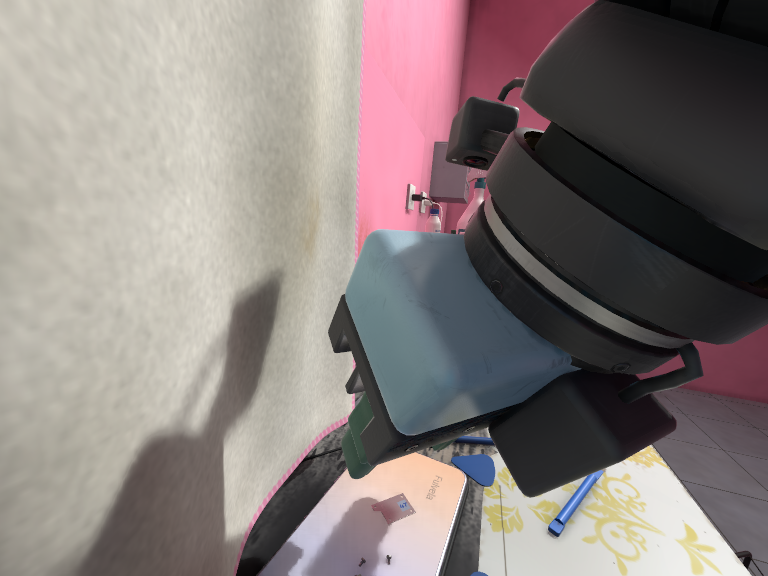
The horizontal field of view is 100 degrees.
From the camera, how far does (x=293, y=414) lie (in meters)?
0.164

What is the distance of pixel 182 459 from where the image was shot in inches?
3.22

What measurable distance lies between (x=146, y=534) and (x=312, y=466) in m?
0.169

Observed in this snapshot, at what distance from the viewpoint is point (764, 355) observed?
1.860m

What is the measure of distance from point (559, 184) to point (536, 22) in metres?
2.562

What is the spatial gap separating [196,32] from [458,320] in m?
0.093

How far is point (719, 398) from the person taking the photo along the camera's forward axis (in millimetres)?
1911

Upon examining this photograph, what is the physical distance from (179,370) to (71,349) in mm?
28

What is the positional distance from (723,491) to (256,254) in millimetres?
1837

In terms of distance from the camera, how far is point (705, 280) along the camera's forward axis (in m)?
0.053

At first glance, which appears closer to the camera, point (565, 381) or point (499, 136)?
point (565, 381)

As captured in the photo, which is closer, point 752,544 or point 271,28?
point 271,28

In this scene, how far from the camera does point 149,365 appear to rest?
0.226 feet

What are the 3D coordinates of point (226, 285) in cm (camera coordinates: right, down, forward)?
(-4.9, -0.1, 10.1)

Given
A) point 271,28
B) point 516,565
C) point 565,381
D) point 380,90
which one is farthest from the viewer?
point 380,90

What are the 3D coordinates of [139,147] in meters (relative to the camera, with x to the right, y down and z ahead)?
(-0.048, -0.027, 0.063)

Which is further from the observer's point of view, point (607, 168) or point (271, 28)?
point (271, 28)

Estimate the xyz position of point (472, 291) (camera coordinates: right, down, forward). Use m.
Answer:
(0.022, 0.001, 0.078)

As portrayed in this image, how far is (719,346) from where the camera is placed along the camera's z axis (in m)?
1.915

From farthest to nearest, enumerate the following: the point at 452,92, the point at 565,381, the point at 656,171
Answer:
the point at 452,92, the point at 565,381, the point at 656,171

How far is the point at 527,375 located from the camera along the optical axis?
71mm

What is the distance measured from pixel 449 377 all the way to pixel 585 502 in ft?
0.757

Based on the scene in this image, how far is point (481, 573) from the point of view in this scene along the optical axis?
163 mm
